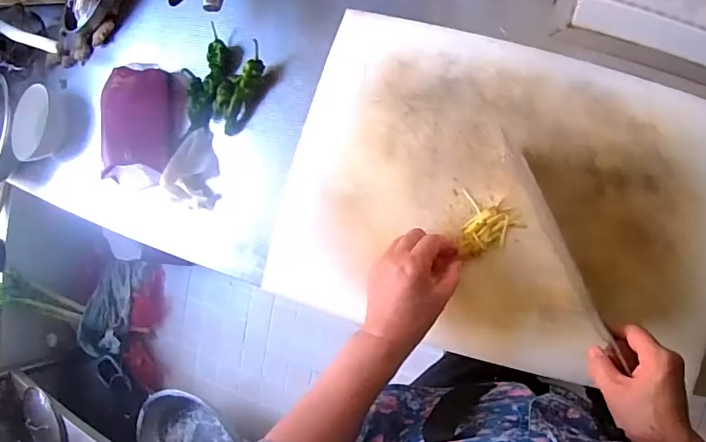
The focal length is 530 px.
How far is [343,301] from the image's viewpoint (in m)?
0.584

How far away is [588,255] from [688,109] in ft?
0.664

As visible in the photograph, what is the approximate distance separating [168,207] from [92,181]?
6.86 inches

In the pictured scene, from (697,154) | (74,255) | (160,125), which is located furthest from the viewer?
(74,255)

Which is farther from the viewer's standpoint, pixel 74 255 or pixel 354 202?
pixel 74 255

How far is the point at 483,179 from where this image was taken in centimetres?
54.1

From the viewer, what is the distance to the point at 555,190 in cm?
51.0

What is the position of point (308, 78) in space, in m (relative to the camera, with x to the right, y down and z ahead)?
(-0.062, -0.169, 0.629)

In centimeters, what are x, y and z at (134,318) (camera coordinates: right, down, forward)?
(-73.6, 29.3, 159.3)

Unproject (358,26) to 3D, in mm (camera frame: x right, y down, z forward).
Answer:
(-5, -223, 591)

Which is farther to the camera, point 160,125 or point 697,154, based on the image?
point 160,125

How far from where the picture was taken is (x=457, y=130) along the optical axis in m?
0.555

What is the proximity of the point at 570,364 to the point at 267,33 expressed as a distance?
0.552m

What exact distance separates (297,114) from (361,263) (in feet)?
0.638

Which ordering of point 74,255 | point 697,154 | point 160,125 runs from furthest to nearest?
point 74,255, point 160,125, point 697,154

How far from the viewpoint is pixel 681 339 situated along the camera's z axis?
1.509ft

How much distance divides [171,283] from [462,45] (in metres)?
1.344

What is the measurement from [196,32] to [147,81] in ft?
0.322

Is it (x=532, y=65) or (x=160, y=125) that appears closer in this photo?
(x=532, y=65)

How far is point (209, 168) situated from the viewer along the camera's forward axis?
2.204 feet

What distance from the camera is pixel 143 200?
0.697 meters

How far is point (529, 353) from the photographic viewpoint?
520 millimetres

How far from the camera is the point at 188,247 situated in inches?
25.93
